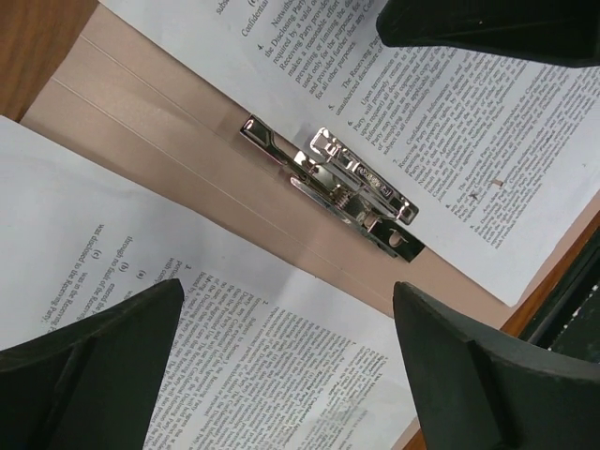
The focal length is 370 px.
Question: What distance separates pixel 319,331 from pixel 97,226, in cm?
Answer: 13.3 centimeters

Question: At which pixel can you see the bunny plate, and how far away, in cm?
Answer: not in frame

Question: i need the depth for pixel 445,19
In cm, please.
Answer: 12.9 centimeters

